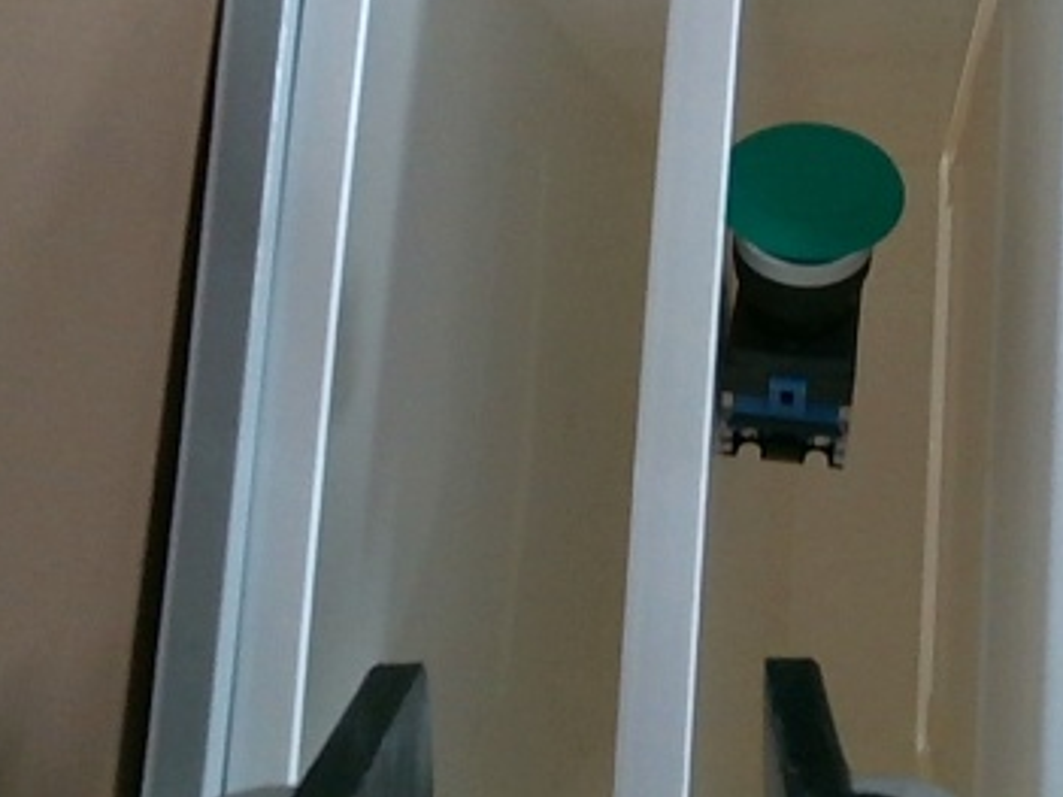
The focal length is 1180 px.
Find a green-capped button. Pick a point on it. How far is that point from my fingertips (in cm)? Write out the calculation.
Where the fingertips would meet: pixel (598, 723), depth: about 16.4 cm
Green-capped button: pixel (813, 222), depth: about 23.4 cm
Forward = object depth - fingertip depth = 23.4 - 16.4 = 7.0 cm
Right of the fingertips: about 3.8 cm
Down from the fingertips: about -7.4 cm
Straight-line distance = sqrt(forward^2 + right^2 + down^2) = sqrt(7.0^2 + 3.8^2 + (-7.4)^2) = 10.9 cm
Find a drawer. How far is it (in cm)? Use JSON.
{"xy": [670, 301], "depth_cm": 19.5}
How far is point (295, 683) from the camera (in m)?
0.199
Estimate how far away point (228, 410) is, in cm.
20.0
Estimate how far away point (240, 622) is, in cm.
19.9
